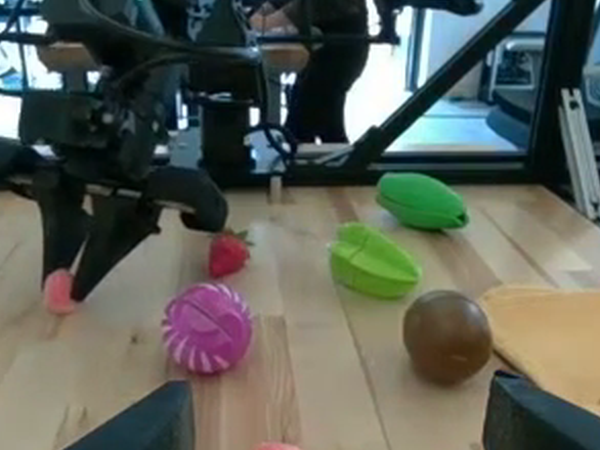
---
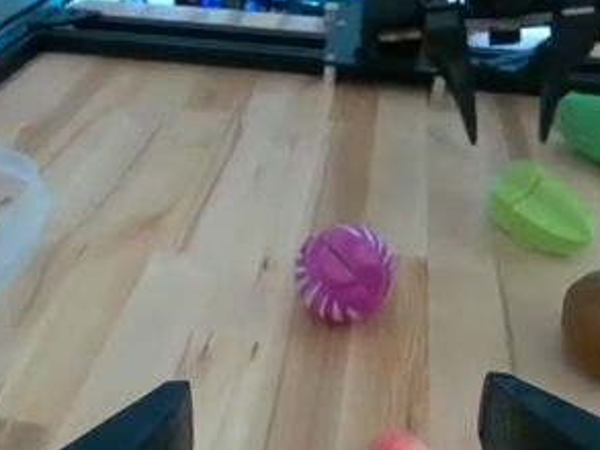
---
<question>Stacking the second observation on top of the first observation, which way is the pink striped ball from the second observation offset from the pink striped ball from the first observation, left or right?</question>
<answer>right</answer>
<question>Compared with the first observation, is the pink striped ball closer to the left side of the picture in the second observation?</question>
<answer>no</answer>
